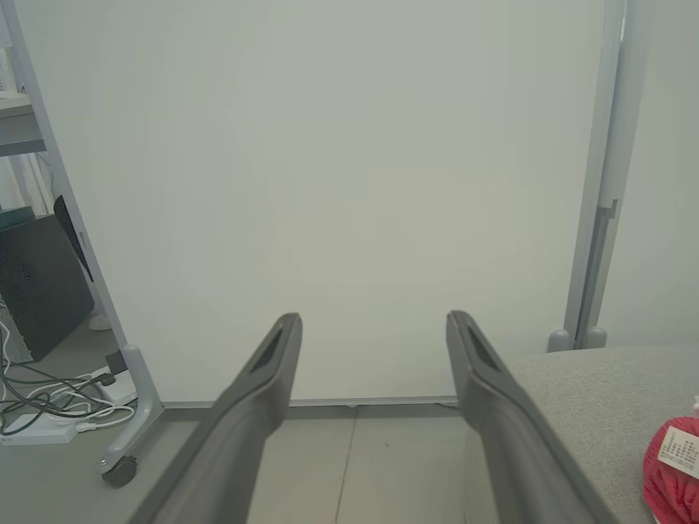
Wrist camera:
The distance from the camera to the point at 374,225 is 0.683 metres.
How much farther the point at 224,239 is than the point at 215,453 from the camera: 0.659 metres.
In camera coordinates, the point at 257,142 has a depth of 0.657 metres.
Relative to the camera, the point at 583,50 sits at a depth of 0.558 metres.
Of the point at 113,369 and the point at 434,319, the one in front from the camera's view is the point at 434,319.
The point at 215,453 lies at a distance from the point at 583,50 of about 0.732 metres.
